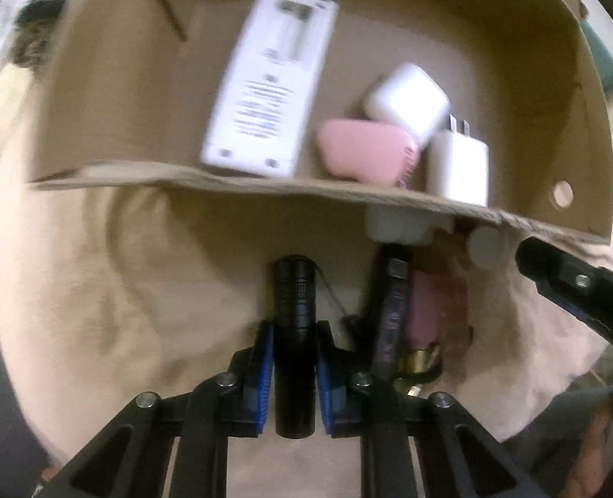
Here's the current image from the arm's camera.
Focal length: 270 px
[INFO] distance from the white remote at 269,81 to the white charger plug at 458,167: 4.2 inches
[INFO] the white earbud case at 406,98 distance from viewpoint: 4.7 inches
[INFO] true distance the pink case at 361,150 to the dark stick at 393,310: 3.0 inches
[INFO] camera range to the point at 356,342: 5.0 inches
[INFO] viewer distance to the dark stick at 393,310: 4.7 inches
